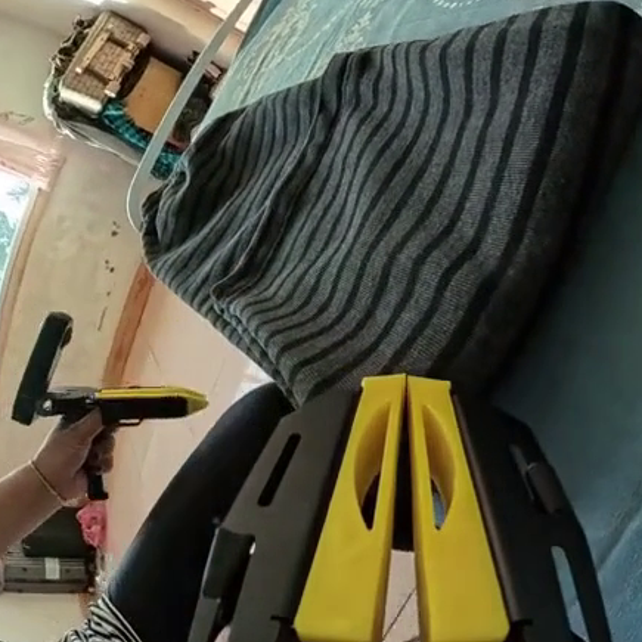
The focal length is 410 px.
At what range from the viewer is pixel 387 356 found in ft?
0.72

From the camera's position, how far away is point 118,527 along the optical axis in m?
2.61

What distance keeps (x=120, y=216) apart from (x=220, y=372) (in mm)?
1772

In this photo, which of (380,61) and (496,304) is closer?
(496,304)

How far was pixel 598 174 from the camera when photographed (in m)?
0.17

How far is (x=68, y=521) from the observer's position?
9.512ft

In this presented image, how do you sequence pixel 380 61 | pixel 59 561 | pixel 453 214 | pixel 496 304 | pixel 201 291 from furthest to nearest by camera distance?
pixel 59 561
pixel 201 291
pixel 380 61
pixel 453 214
pixel 496 304

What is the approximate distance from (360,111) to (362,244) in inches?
6.50

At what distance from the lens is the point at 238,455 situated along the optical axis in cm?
37.2

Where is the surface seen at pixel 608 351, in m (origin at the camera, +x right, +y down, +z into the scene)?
(0.138, 0.011, 0.167)

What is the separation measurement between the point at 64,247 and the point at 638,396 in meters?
3.40

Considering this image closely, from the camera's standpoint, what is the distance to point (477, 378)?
0.18 meters

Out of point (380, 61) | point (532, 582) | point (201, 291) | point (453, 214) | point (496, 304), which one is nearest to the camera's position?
point (532, 582)

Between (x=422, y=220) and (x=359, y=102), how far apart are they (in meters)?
0.19

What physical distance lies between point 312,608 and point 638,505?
160 millimetres

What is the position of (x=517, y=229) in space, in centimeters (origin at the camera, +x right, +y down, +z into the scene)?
(9.3, -4.7, 18.5)

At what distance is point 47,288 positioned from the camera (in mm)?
2818

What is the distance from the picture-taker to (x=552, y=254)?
0.566 feet

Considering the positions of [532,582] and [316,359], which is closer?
[532,582]

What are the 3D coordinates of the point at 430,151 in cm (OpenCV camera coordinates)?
(7.2, -12.2, 27.5)

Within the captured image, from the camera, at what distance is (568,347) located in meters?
0.18

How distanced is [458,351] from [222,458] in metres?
0.27

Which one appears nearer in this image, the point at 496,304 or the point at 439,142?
the point at 496,304
